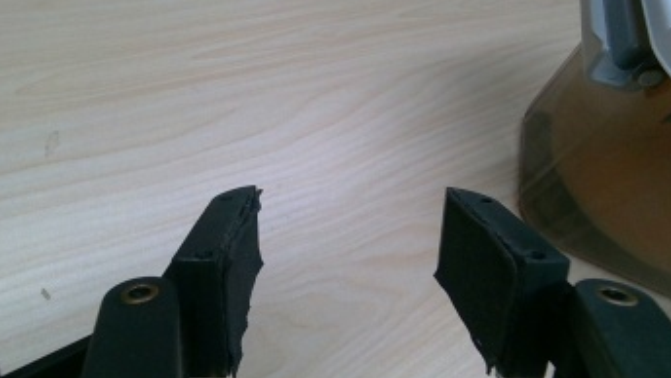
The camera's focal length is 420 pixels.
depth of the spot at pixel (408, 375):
20 centimeters
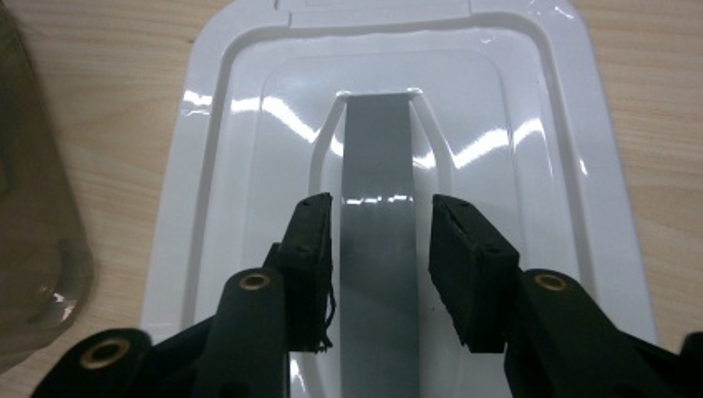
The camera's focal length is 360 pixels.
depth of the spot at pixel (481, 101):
14 centimeters
